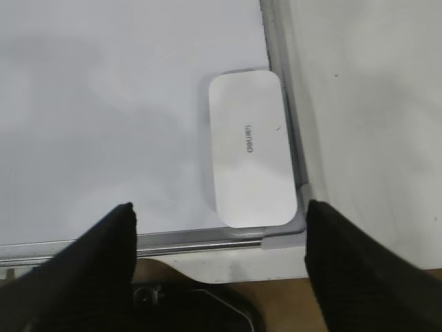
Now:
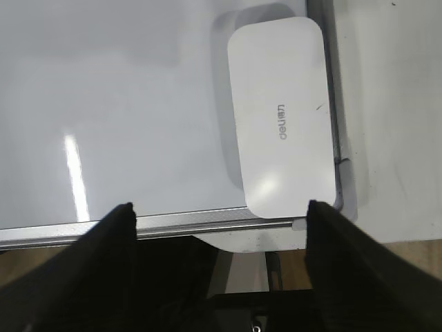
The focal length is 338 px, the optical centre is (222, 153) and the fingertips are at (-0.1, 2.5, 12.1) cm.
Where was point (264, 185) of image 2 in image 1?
[235, 198]
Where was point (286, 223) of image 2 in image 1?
[255, 242]
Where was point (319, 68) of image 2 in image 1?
[277, 98]
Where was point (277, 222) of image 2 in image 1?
[248, 240]
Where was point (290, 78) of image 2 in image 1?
[255, 105]
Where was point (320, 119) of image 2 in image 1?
[280, 138]
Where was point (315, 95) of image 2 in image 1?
[275, 118]
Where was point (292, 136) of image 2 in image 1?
[257, 151]
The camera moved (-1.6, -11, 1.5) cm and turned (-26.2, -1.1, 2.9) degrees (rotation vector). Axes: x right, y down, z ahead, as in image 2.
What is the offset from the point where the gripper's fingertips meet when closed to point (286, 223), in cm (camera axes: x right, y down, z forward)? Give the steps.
Match in image 1: (255, 242)
Lens distortion: small
Corrected for the turn = (255, 242) rotated by (26.2, 1.1, -2.9) degrees = (262, 83)
Parallax in y = 83 - 223 = -140 px
Pixels from centre = 83 - 153 = -70 px
Depth = (focal length × move down - pixels from centre × move ahead) / parallax = (338 × (-11) - (-70) × 1.5) / (-140) = (-3718 - (-105)) / (-140) = -3613 / (-140) = 25.8 cm
Right of the camera = (x - centre x) × depth / focal length = (286 - 222) × 25.8 / 338 = 4.9 cm
Down from the camera = (y - centre y) × depth / focal length = (223 - 153) × 25.8 / 338 = 5.3 cm
Offset = (right, down, depth) - fingertips = (4.9, 5.3, 25.8) - (-0.1, 2.5, 12.1) = (5.0, 2.8, 13.7) cm
Between the fingers? no
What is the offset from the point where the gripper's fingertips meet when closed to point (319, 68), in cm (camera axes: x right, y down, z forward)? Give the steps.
Match in image 1: (277, 98)
Lens distortion: small
Corrected for the turn = (277, 98) rotated by (26.2, 1.1, -2.9) degrees = (288, -92)
Parallax in y = -92 - 68 = -160 px
Pixels from centre = -92 - 153 = -245 px
Depth = (focal length × move down - pixels from centre × move ahead) / parallax = (338 × (-11) - (-245) × 1.5) / (-160) = (-3718 - (-367.5)) / (-160) = -3350.5 / (-160) = 20.9 cm
Right of the camera = (x - centre x) × depth / focal length = (319 - 222) × 20.9 / 338 = 6.0 cm
Down from the camera = (y - centre y) × depth / focal length = (68 - 153) × 20.9 / 338 = -5.3 cm
Offset = (right, down, depth) - fingertips = (6.0, -5.3, 20.9) - (-0.1, 2.5, 12.1) = (6.1, -7.8, 8.8) cm
Between the fingers? no
